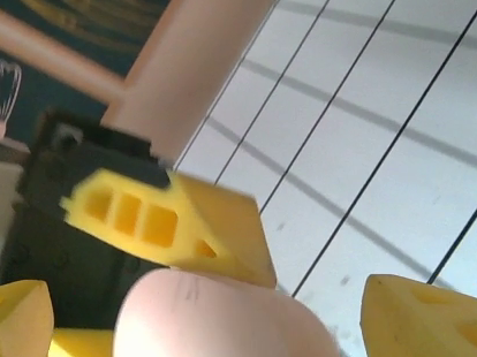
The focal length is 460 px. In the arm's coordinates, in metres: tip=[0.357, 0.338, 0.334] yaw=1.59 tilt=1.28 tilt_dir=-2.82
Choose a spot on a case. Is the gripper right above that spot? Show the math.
Case: pixel (219, 336)
Going straight down, the gripper lands at: (206, 301)
Offset right in the picture: about 0.002 m
Offset up in the picture: about -0.007 m
Picture right, in the arm's axes = (cos(yaw), sin(yaw)) = (cos(1.59), sin(1.59)) = (-0.019, 1.000)
Picture up, in the arm's axes = (-sin(yaw), cos(yaw)) = (-1.000, -0.019)
Move = offset right * picture right + offset up * picture up = 0.002 * (-0.019, 1.000) + (-0.007) * (-1.000, -0.019) = (0.007, 0.002) m
New position = tip + move = (0.357, 0.338) + (0.007, 0.002) = (0.364, 0.340) m
Distance to move = sqrt(0.007^2 + 0.002^2) = 0.007 m
Lined up (within 0.02 m)? 0.007 < 0.02, so yes
